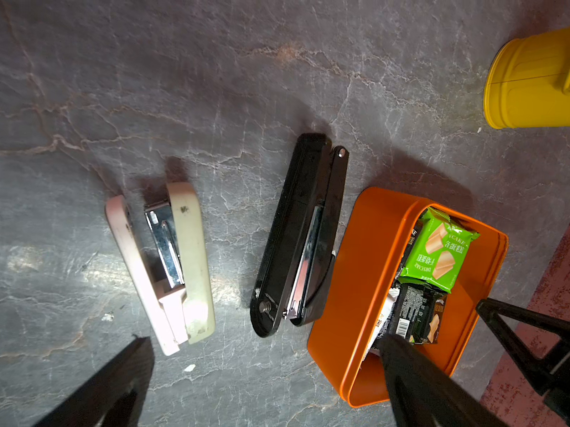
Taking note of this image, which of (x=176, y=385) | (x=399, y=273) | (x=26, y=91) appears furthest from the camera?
(x=399, y=273)

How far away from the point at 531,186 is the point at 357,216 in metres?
0.383

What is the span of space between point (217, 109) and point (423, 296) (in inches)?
11.19

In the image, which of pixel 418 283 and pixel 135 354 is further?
pixel 418 283

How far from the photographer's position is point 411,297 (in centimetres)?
27.4

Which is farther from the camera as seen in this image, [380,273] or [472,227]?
[472,227]

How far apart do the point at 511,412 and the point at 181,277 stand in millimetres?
822

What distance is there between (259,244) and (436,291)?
9.24 inches

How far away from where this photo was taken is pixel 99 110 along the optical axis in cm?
12.7

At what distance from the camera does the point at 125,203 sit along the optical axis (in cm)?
13.2

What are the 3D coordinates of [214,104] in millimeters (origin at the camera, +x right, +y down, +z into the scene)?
(-47, -68, 156)

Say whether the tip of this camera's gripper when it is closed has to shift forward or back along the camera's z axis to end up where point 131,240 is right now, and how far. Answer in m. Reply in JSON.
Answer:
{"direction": "forward", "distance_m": 0.030}

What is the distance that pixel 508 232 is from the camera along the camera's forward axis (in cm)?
42.4

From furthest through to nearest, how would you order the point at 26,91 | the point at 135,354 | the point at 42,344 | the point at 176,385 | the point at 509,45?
the point at 509,45
the point at 176,385
the point at 42,344
the point at 26,91
the point at 135,354

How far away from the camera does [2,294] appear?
4.92 inches

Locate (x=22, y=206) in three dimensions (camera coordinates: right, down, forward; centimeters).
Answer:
(-14.3, -0.4, 12.0)

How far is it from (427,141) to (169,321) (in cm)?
29.0

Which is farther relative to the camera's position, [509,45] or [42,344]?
[509,45]

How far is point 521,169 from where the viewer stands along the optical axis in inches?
15.32

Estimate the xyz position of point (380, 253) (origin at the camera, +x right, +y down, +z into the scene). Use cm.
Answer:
(7.8, 3.1, 20.6)

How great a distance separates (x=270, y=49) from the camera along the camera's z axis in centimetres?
16.5

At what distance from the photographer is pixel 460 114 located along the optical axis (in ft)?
0.935

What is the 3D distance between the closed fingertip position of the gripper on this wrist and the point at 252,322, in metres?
0.114

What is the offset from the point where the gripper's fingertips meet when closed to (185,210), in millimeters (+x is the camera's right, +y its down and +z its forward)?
(-51, -51, 40)

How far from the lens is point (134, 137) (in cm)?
13.8

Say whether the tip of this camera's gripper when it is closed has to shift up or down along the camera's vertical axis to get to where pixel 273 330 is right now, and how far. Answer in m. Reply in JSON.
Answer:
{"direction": "down", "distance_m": 0.033}

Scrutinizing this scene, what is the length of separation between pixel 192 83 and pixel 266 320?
0.168 m
